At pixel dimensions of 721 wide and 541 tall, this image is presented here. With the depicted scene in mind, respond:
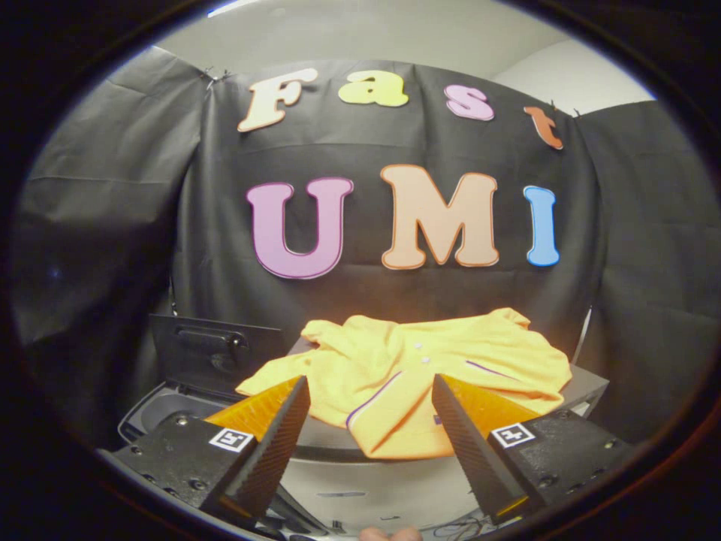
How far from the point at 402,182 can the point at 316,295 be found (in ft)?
1.344

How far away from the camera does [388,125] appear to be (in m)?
0.589

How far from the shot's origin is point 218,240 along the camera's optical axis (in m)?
0.649

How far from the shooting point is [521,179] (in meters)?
0.585

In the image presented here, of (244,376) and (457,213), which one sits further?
(457,213)

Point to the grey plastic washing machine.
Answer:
[369, 481]

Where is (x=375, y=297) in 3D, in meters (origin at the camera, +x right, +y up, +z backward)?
(0.040, -0.081, -0.634)

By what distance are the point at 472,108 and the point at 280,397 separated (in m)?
0.923

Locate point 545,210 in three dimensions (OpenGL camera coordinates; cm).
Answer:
(57.2, 22.7, -58.8)

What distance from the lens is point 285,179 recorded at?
0.618 metres

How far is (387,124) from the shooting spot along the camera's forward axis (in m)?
0.588

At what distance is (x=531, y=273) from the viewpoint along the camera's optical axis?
0.607 metres

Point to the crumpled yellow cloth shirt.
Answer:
[406, 368]

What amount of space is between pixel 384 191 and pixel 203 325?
1.817ft

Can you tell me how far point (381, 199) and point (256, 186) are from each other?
36.0 cm

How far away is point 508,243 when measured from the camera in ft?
1.982

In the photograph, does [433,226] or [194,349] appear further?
[433,226]

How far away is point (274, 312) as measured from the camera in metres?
0.659
